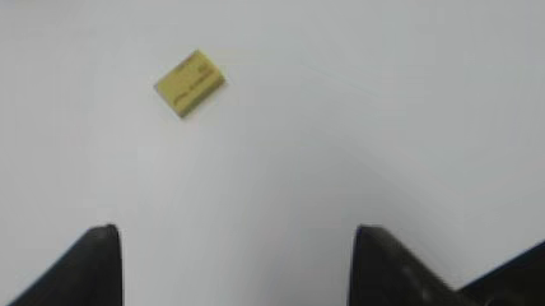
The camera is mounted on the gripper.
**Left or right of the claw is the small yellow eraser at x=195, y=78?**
left

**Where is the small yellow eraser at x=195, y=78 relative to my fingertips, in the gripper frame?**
1.7 cm left / 2.9 cm down / 21.0 cm forward

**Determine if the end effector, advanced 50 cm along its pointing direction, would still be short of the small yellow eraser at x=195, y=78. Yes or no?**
no

